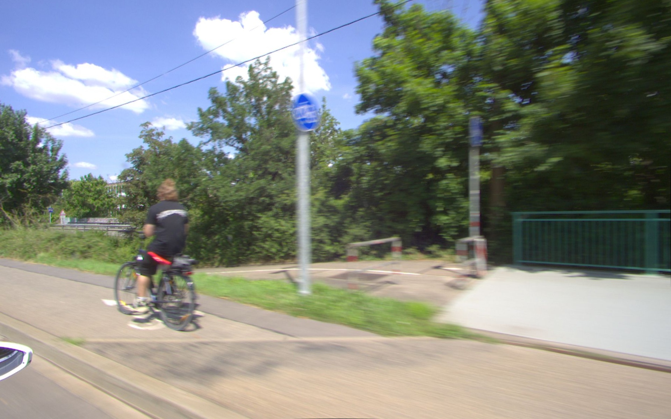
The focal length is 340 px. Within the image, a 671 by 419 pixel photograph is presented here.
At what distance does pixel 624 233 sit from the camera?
8.03 meters

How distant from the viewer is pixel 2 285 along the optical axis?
22.0 ft

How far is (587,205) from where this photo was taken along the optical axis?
28.3 ft

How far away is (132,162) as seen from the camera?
91.4 feet

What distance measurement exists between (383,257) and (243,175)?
7.42 metres

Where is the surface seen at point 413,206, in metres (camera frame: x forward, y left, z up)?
(10.57, -2.39, 0.27)

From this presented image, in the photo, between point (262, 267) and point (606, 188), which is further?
point (262, 267)

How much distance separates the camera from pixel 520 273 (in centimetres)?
776

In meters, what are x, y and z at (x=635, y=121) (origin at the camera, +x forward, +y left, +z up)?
(7.35, -6.42, 1.95)

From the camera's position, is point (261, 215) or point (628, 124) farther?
point (261, 215)

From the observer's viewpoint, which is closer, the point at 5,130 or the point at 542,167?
the point at 542,167

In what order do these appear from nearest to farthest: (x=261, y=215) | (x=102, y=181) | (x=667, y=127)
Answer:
1. (x=667, y=127)
2. (x=261, y=215)
3. (x=102, y=181)

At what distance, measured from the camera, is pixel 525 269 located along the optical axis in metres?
8.22

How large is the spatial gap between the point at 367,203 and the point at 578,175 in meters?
5.91

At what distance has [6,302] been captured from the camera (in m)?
5.50

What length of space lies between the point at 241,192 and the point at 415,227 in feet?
24.1

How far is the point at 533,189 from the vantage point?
9.43 metres

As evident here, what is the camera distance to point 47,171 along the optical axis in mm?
15920

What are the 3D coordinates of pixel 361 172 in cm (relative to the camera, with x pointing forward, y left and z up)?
(1116, -84, 135)

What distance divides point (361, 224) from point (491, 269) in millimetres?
4521

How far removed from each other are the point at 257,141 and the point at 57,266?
34.1 ft

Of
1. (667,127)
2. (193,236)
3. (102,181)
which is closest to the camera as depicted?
(193,236)

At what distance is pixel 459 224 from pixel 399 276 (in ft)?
10.7
